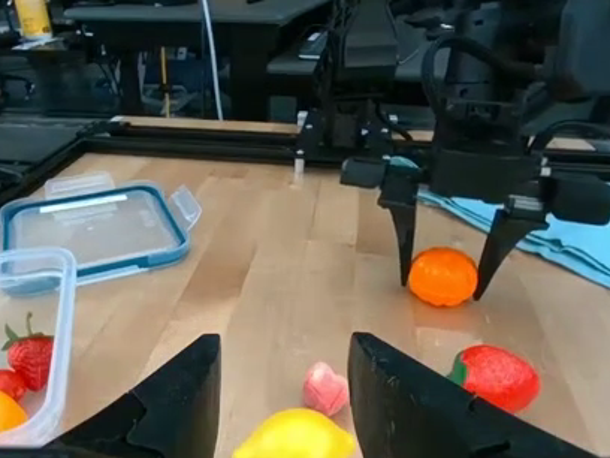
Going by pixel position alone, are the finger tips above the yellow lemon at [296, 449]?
Yes.

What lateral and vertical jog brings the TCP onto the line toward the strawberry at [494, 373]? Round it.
5in right; 4in down.

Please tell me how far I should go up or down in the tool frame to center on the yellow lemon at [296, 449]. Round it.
4in down.

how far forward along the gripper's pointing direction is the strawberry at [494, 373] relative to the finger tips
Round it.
Roughly 6in.

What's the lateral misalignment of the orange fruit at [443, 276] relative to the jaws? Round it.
6in right.

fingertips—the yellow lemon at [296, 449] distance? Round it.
Roughly 6in.

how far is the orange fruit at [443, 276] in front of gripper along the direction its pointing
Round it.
Roughly 10in.

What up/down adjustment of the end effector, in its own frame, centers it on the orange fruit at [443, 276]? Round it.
3in down.

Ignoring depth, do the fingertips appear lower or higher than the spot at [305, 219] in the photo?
Lower.

